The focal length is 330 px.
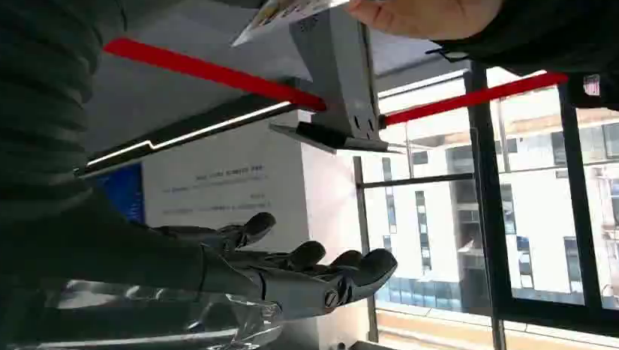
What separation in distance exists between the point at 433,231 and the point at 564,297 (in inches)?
48.67

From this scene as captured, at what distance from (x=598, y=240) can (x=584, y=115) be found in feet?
3.493

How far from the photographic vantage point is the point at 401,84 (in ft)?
11.515

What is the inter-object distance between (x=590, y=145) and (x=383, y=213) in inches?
79.77

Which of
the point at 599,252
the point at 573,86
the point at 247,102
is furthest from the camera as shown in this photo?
the point at 247,102

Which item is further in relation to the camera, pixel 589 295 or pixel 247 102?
pixel 247 102

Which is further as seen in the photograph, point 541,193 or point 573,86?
point 541,193

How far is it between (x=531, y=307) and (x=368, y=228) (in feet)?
5.845

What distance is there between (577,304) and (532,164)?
123.5 cm

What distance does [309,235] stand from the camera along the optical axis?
10.748 feet

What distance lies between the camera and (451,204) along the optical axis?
3.473 m

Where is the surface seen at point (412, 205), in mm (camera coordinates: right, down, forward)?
(1179, 353, 3726)

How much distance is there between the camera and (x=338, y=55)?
47.44 inches

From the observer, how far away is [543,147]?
9.653ft

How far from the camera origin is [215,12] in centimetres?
204.6

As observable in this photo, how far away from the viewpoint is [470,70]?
332.1 centimetres

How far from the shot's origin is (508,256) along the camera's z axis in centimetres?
302.1

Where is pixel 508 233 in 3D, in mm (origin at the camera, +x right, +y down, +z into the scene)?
(1876, 553, 3047)

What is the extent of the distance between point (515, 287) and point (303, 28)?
3045 mm

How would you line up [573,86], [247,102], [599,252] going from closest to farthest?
[573,86] → [599,252] → [247,102]

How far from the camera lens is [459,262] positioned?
3382mm

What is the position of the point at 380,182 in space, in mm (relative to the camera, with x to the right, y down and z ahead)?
(866, 92, 3957)
